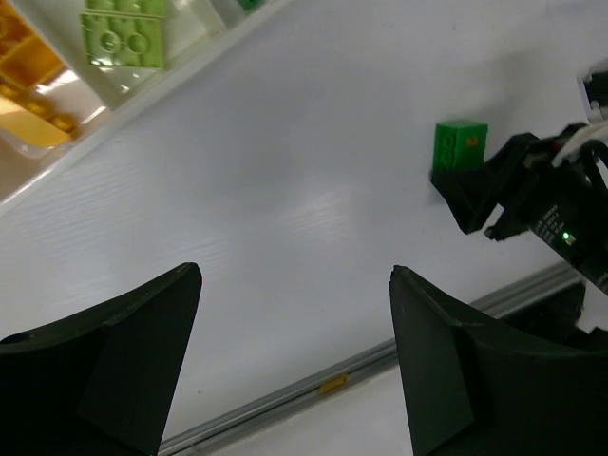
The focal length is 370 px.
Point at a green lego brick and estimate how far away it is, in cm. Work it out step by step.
Position in the image: (117, 40)
Edge pixels: (84, 39), (161, 42)
Size in pixels = sqrt((161 - 84)**2 + (42 - 39)**2) = 77 px
Physical size ~ 4.8 cm
Depth = focal length * physical size / size in pixels = 370 * 4.8 / 77 = 23.1 cm
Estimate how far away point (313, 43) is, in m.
0.312
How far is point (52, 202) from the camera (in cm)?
28.7
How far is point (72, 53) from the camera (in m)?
0.230
